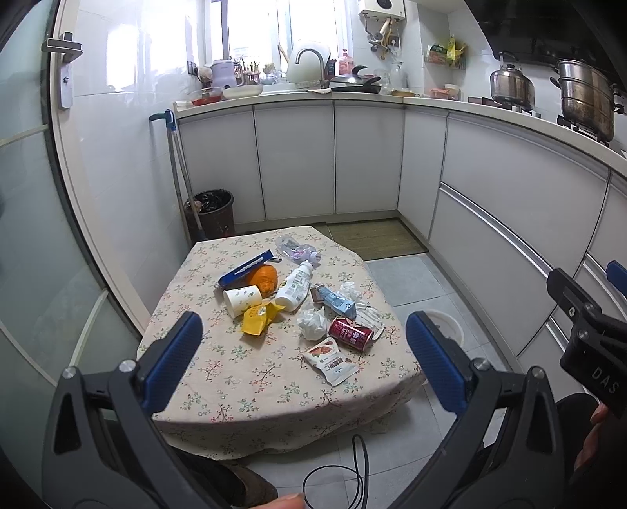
Q1. What's the camera depth reading for the dark full trash bin at (214, 213)? Write numbers in words.
A1. one hundred three centimetres

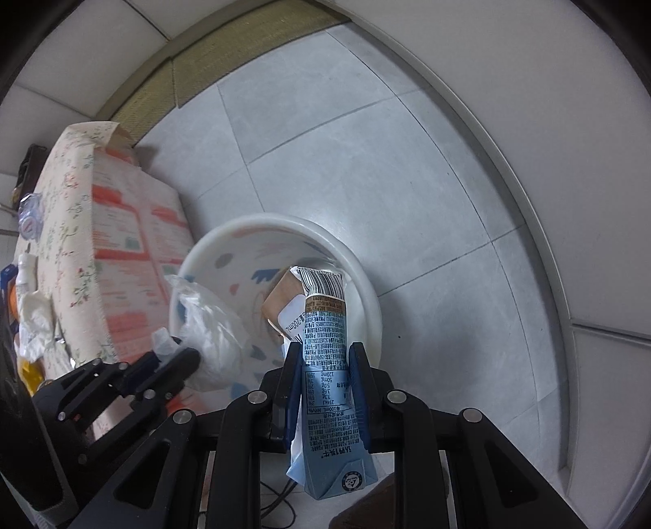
Q2. What's the camera depth reading for the bin at (358, 277)? Write numbers in words.
A2. sixteen centimetres

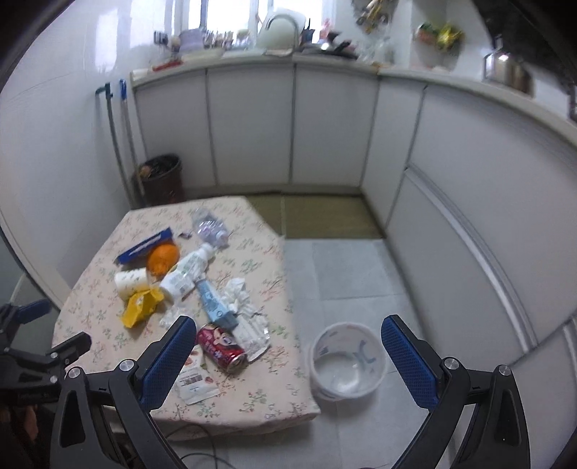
Q3. What's the camera depth reading for the white bucket at (347, 363)? Write numbers in words.
A3. fifty-seven centimetres

